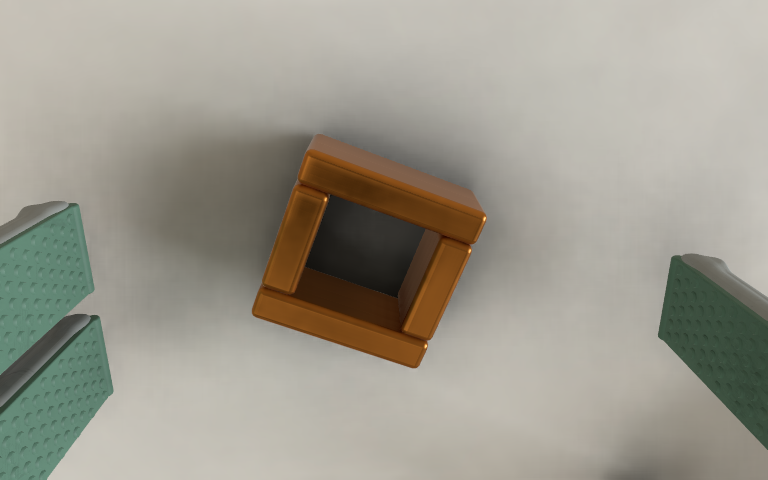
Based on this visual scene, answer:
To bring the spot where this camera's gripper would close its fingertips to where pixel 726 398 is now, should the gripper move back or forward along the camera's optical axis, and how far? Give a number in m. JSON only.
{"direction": "back", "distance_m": 0.028}

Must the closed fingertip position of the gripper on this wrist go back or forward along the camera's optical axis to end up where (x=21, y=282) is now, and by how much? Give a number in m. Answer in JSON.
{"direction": "back", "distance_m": 0.037}

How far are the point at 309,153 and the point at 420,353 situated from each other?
6.6 cm

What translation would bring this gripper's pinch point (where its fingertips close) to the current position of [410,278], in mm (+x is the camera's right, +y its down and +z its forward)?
(9, -5, 9)

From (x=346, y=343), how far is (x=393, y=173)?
0.051m

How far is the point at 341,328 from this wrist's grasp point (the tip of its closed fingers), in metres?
0.015

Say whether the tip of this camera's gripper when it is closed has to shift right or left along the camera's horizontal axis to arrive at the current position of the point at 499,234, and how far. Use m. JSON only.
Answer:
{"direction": "right", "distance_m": 0.037}

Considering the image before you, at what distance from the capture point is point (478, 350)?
0.205 metres

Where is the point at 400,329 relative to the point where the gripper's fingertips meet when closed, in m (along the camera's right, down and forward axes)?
(0.005, 0.009, 0.001)

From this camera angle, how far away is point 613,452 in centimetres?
22.1

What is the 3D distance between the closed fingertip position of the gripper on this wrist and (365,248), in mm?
23

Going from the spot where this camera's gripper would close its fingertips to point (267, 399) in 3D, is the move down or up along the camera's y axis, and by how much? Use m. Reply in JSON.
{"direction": "down", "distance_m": 0.039}

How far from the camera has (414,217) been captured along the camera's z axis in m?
0.161

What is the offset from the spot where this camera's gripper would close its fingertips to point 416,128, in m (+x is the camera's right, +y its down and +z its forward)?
(0.010, -0.050, 0.004)

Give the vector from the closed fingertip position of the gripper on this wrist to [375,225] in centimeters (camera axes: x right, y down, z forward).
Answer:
(-0.2, -2.2, 1.4)

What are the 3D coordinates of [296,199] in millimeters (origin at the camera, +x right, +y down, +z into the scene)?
(-23, -11, 159)

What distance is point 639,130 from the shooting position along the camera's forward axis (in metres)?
0.180

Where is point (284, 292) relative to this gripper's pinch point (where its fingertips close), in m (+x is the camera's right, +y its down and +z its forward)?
(-0.027, -0.003, -0.007)

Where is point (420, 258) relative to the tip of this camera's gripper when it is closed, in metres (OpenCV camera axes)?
(0.011, -0.012, 0.005)

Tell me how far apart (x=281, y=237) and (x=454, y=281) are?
4.9 cm
